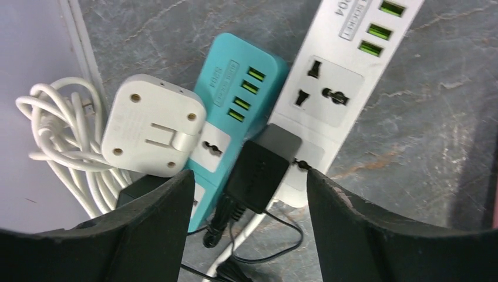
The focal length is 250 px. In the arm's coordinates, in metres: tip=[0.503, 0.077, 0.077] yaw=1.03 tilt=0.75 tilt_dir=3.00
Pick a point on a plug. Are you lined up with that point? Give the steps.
Plug: at (158, 111)
Going straight down, the gripper lands at: (249, 173)
Error right in the image ≈ -0.062 m
Error up in the image ≈ 0.035 m
Image right, in the arm's axes = (cos(yaw), sin(yaw)) = (cos(1.03), sin(1.03)) = (0.515, 0.857)
Image up, in the arm's axes = (-sin(yaw), cos(yaw)) = (-0.857, 0.515)
Move = error right × image right + error up × image up = -0.062 × (0.515, 0.857) + 0.035 × (-0.857, 0.515) = (-0.062, -0.035) m
Goal = tip + move = (0.503, 0.077) + (-0.062, -0.035) = (0.441, 0.042) m
Length of the move = √((-0.062)² + (-0.035)²) = 0.071 m
Lined up (within 0.02 m)? 0.071 ≥ 0.02, so no
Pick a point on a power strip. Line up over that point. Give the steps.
Power strip: at (358, 29)
Going straight down, the gripper lands at: (249, 173)
Error right in the image ≈ 0.054 m
Error up in the image ≈ 0.081 m
Image right, in the arm's axes = (cos(yaw), sin(yaw)) = (cos(1.03), sin(1.03)) = (0.515, 0.857)
Image up, in the arm's axes = (-sin(yaw), cos(yaw)) = (-0.857, 0.515)
Move = error right × image right + error up × image up = 0.054 × (0.515, 0.857) + 0.081 × (-0.857, 0.515) = (-0.042, 0.088) m
Goal = tip + move = (0.503, 0.077) + (-0.042, 0.088) = (0.461, 0.165) m
Length of the move = √((-0.042)² + 0.088²) = 0.098 m
Already lined up (within 0.02 m)? 0.098 ≥ 0.02, so no
